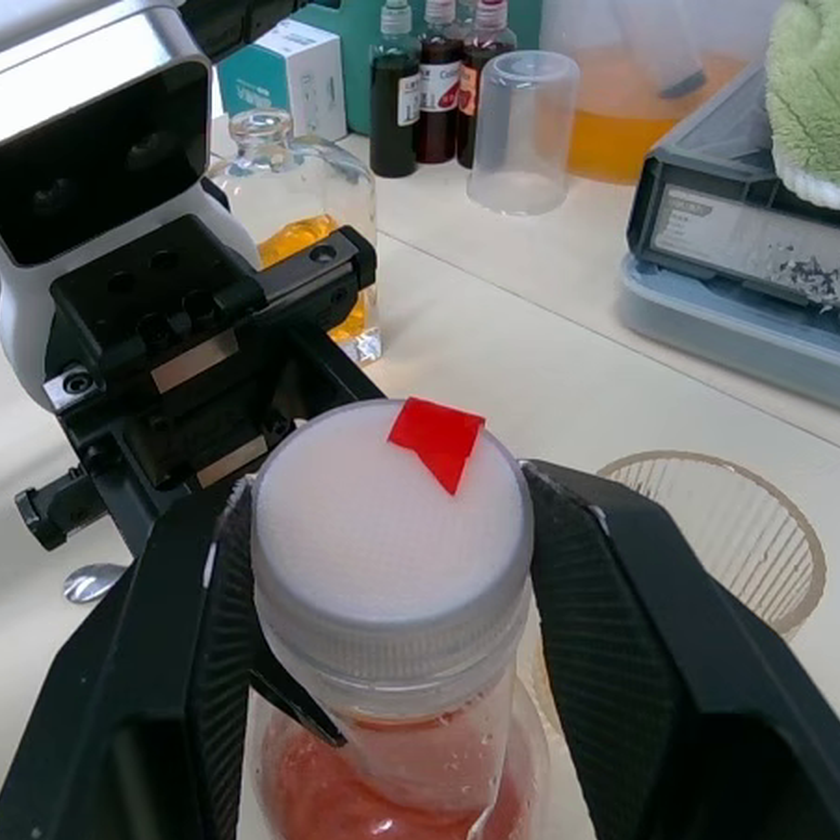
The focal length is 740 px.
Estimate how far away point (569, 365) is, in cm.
41.0
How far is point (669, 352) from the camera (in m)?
0.41
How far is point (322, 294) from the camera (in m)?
0.15
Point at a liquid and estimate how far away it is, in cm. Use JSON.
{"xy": [640, 121], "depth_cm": 50.5}
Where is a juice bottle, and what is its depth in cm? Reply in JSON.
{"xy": [393, 595], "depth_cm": 8.3}
